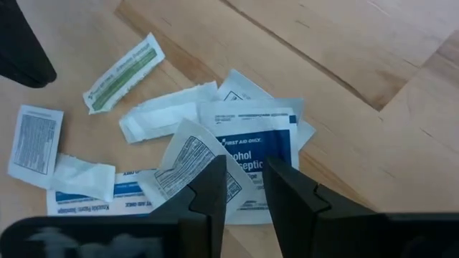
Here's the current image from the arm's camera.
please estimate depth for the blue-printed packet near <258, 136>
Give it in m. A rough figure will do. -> about 0.11 m
